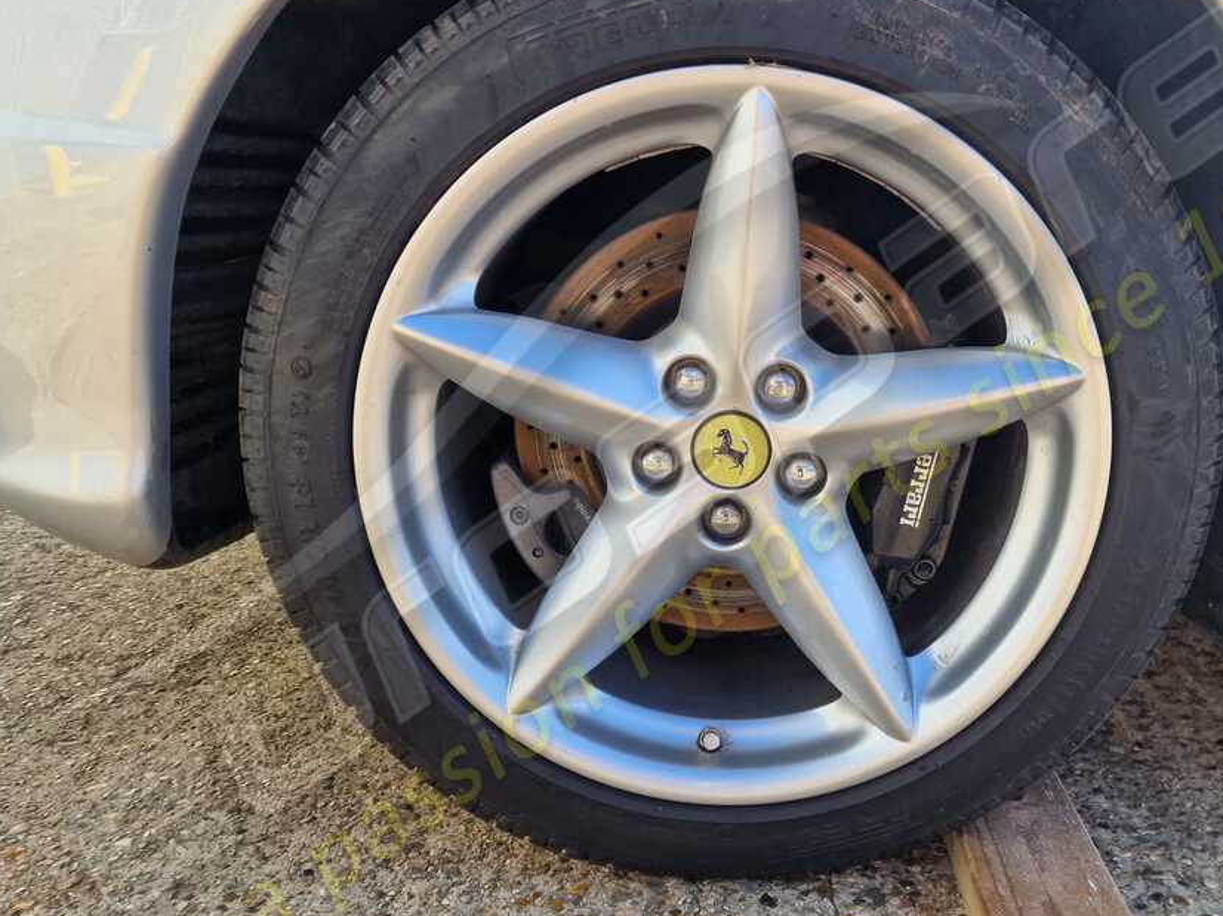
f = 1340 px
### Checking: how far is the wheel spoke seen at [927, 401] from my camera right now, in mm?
891 mm or so.

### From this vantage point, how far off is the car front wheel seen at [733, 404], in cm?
Around 89.0 cm.

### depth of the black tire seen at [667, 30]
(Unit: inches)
The camera is 32.9 in from the black tire seen at [667, 30].

